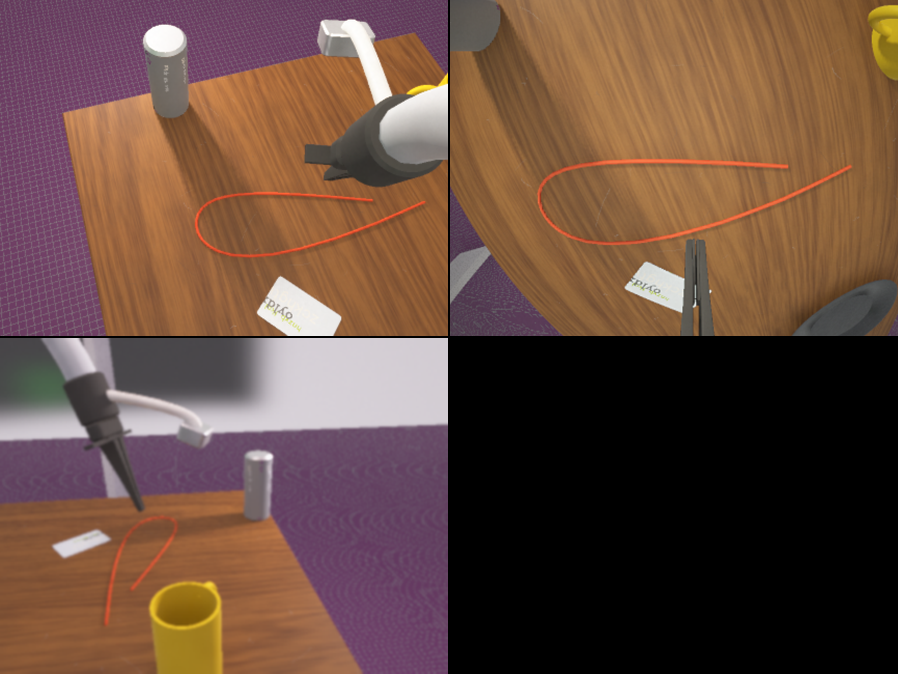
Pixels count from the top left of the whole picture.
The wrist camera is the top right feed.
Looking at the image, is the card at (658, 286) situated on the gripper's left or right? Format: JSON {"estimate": "left"}
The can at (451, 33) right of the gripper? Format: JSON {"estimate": false}
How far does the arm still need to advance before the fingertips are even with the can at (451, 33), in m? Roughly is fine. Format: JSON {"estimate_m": 0.07}
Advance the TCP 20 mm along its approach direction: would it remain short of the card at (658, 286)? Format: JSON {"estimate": true}
